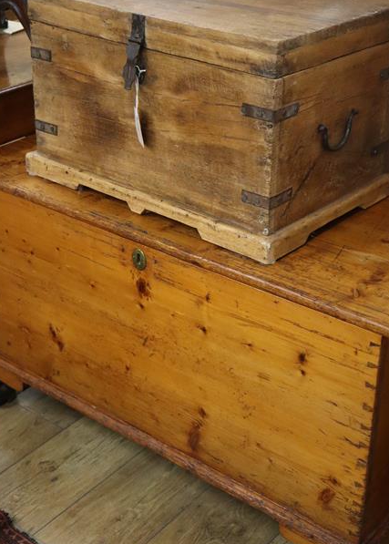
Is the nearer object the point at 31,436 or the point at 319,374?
the point at 319,374

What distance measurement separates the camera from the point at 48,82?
5.70 ft

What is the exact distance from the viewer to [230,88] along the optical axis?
146cm

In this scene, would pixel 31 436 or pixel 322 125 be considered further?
pixel 31 436

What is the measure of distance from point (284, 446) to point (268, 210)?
425mm

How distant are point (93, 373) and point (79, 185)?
15.8 inches

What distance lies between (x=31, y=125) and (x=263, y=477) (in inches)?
38.5

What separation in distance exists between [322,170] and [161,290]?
365mm

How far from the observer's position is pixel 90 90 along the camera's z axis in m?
1.67

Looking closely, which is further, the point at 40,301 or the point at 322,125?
the point at 40,301

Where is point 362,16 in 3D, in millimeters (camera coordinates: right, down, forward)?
(277, -421, 1506)

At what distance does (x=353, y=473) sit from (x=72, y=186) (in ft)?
2.52

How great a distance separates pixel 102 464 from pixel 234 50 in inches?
38.8

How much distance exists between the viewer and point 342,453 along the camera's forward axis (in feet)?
4.95

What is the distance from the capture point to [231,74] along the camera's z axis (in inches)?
56.8

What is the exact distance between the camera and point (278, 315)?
4.92 feet

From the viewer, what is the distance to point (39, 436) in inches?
81.7

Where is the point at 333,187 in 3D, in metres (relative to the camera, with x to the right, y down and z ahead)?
(0.25, -0.15, 1.61)

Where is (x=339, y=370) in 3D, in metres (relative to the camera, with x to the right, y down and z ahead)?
(0.23, 0.16, 1.45)

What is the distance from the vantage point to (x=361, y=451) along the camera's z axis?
1482mm

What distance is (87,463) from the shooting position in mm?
1987
